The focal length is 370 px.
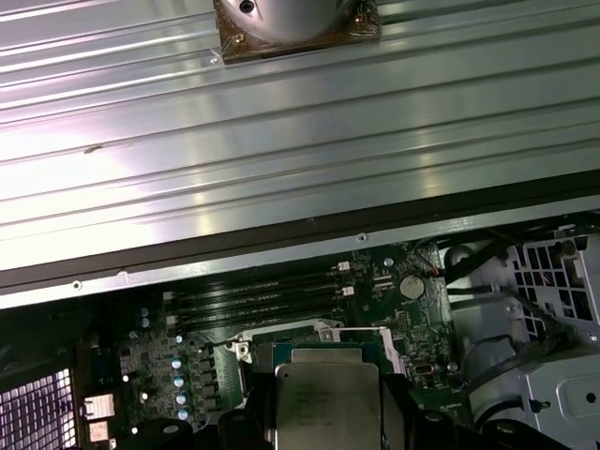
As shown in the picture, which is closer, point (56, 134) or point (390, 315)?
point (390, 315)

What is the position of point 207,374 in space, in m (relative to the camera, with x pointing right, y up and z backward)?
(-0.077, -0.120, -0.306)

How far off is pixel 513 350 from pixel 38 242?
0.457 metres

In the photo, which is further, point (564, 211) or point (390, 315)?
point (390, 315)

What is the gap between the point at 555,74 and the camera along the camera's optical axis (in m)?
0.359

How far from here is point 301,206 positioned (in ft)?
1.176

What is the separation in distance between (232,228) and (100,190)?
0.453 feet

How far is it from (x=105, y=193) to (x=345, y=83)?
0.262 m

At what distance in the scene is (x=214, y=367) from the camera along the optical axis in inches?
12.31

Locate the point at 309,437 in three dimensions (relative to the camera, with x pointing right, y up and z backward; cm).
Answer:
(0.4, -7.9, -14.0)

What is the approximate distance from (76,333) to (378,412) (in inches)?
8.91

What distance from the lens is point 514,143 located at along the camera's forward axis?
0.355 m

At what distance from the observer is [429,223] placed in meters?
0.173

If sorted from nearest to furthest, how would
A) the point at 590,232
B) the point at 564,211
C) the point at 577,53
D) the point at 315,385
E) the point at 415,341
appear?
the point at 315,385 < the point at 564,211 < the point at 590,232 < the point at 415,341 < the point at 577,53

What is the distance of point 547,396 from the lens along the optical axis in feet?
0.738

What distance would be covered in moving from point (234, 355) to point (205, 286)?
2.51 inches

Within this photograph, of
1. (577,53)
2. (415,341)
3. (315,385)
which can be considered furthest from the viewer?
(577,53)

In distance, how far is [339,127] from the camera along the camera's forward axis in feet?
1.190

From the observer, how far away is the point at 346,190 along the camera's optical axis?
358 mm

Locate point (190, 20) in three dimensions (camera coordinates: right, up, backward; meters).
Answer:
(-0.114, 0.220, -0.384)

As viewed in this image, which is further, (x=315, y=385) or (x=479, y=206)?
(x=479, y=206)

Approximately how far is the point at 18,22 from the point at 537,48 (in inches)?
21.23

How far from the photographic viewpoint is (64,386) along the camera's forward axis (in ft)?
0.895
